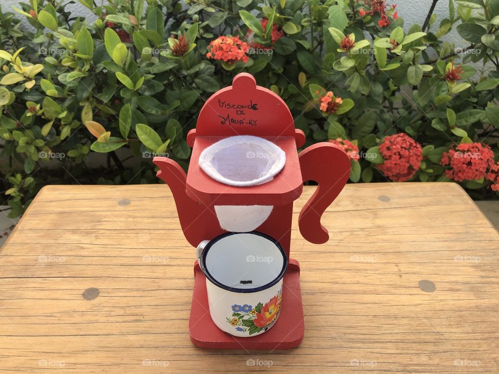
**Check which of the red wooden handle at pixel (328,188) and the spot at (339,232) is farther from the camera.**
the spot at (339,232)

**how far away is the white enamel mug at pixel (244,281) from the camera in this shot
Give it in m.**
about 0.561 m

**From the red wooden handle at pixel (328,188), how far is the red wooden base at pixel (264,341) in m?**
about 0.134 m

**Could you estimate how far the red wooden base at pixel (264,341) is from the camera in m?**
about 0.536 m

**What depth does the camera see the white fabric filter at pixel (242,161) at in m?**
about 0.517 m

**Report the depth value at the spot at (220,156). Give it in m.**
about 0.509 m

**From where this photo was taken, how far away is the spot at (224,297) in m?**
about 0.514 m

